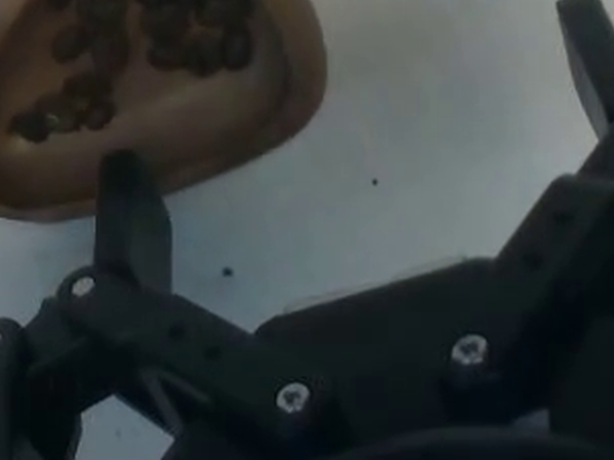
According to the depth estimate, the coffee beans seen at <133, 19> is 282 mm from the camera.
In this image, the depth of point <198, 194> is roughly 312 mm.
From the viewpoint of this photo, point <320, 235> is 323 mm away.
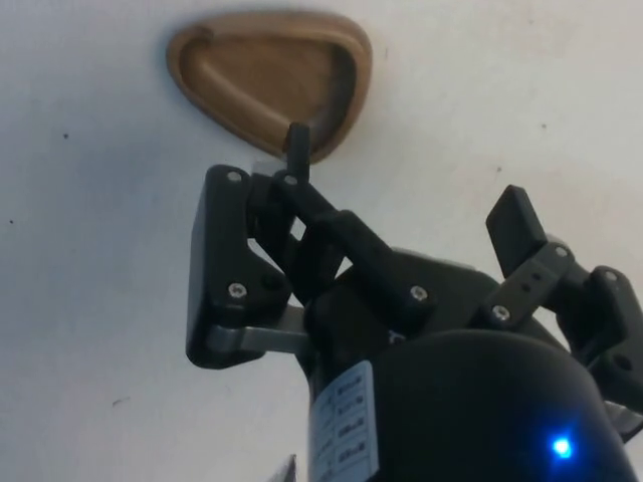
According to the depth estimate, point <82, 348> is 419 mm from the camera.
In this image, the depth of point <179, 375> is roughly 447 mm.
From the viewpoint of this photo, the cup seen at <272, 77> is 311 mm away.
